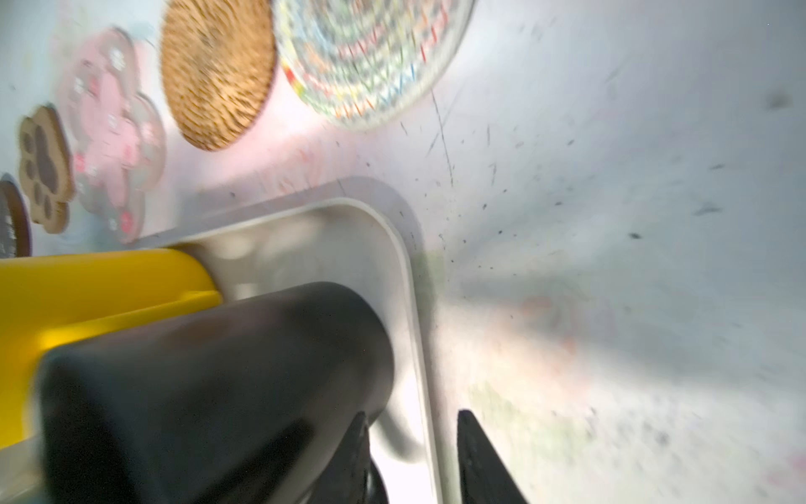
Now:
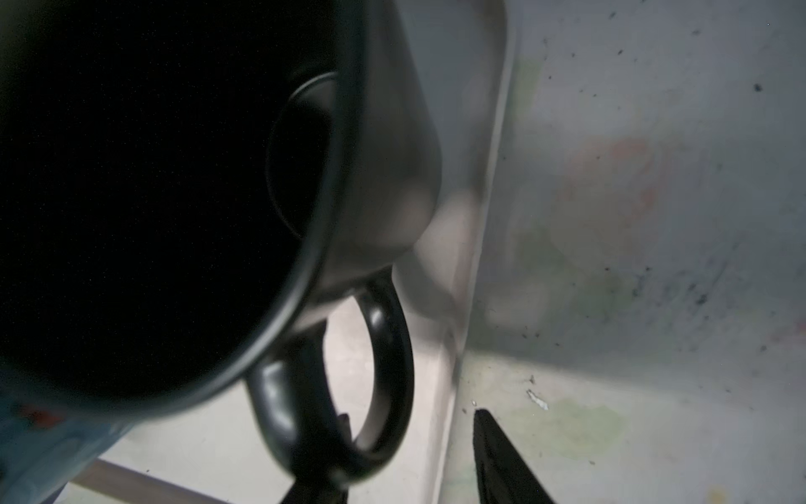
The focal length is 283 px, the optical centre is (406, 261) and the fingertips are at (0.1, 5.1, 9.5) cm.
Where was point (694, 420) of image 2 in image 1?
out of view
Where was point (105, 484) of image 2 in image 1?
out of view
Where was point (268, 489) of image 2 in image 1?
out of view
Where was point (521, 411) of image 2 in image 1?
out of view
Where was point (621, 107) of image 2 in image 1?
[517, 273]
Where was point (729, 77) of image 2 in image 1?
[604, 232]
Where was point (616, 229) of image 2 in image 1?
[550, 375]
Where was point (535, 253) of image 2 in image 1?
[486, 403]
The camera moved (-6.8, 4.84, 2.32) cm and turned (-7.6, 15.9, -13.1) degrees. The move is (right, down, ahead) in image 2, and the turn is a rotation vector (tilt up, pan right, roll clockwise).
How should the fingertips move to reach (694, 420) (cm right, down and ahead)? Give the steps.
Same point in image 1: out of view, so can't triangulate
Depth by eye ≈ 11.8 cm
Right of the camera ≈ 12.1 cm
Down from the camera ≈ 6.2 cm
From the fingertips = (right, down, depth) − fingertips = (12.1, 6.2, 11.8) − (0.1, 5.1, 9.5) = (12.0, 1.1, 2.3) cm
Between the fingers? no
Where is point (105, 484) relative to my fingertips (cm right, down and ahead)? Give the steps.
Same point in image 1: out of view, so can't triangulate
Depth by eye ≈ 18.5 cm
Right of the camera ≈ -19.8 cm
Down from the camera ≈ 13.6 cm
From the fingertips = (right, down, depth) − fingertips = (-19.8, 13.6, 18.5) − (0.1, 5.1, 9.5) = (-19.9, 8.5, 9.0) cm
Between the fingers? no
